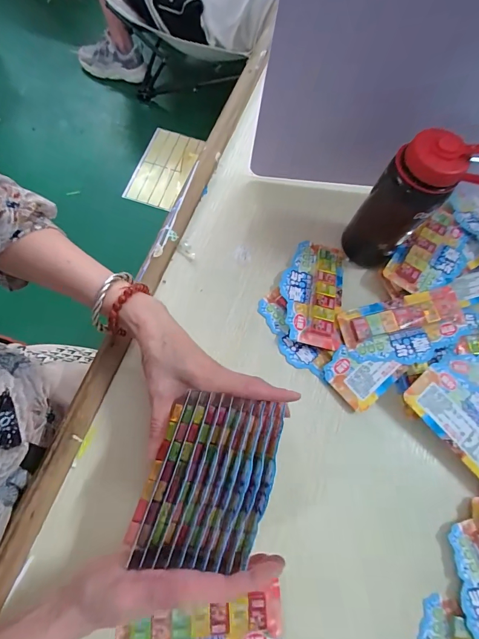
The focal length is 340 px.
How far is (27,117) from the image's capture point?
1.422 metres

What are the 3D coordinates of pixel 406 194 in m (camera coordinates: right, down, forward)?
(0.169, -0.126, 0.346)

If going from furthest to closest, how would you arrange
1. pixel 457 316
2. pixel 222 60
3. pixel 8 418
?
1. pixel 222 60
2. pixel 457 316
3. pixel 8 418

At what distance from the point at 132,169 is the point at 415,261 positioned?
114.3 cm

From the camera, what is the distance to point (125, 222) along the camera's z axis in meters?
1.250

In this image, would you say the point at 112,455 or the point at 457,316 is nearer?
the point at 112,455

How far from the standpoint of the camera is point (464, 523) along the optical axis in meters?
0.350

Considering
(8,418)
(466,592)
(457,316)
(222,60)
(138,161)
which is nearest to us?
(8,418)

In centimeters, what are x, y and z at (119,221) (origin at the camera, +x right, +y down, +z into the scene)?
(-43.9, -35.7, 125.3)

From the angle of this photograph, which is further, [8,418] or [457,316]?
[457,316]

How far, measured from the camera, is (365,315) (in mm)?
404

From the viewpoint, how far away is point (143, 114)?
1393 millimetres

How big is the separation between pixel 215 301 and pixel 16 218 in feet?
0.712

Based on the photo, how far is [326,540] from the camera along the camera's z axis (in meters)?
0.361

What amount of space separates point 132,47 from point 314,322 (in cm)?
147.2

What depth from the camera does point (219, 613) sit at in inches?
12.02

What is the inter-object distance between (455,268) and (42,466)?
515 millimetres

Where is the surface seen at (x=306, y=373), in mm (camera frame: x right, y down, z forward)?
(79, 63, 400)

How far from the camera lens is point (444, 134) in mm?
309

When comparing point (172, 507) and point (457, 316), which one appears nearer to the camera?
point (172, 507)

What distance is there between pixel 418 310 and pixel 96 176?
123.1 cm

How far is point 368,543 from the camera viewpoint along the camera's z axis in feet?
1.176

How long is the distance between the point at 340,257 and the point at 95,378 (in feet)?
1.091
